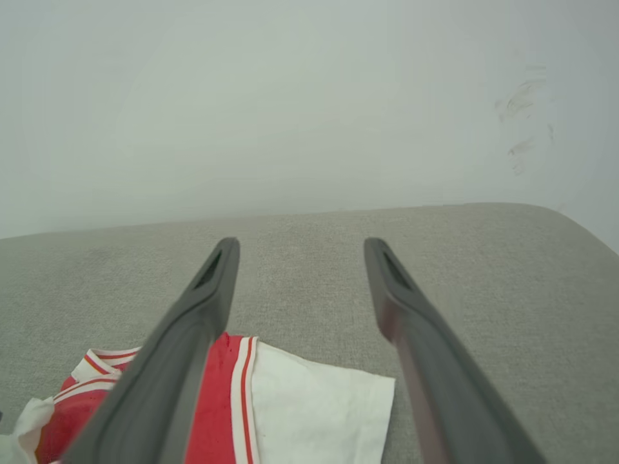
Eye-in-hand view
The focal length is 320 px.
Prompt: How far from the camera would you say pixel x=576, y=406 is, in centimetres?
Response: 22.9 centimetres.

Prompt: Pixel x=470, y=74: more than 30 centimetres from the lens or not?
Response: Yep.

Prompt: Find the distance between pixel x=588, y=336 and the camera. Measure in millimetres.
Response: 277 millimetres.

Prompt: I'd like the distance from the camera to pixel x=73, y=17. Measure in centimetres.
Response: 53.1 centimetres.

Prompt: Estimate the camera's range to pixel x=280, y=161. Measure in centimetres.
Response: 65.0 centimetres.

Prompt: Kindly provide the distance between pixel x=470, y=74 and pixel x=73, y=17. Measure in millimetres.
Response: 719 millimetres.

